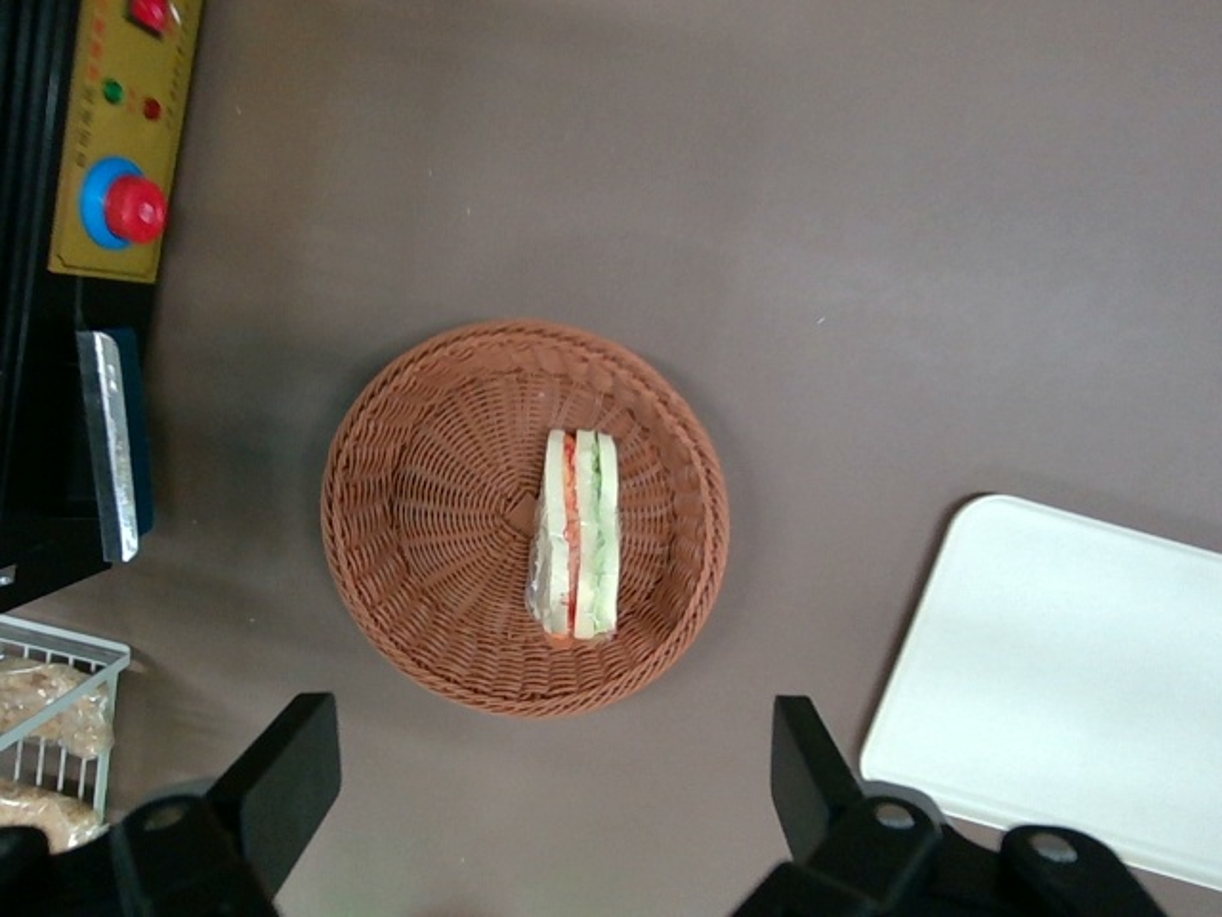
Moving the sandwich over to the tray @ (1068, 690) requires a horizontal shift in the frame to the right.
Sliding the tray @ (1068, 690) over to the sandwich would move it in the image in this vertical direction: up.
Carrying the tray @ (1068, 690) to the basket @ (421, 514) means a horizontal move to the left in the frame.
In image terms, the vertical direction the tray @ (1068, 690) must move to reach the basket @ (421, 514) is up.
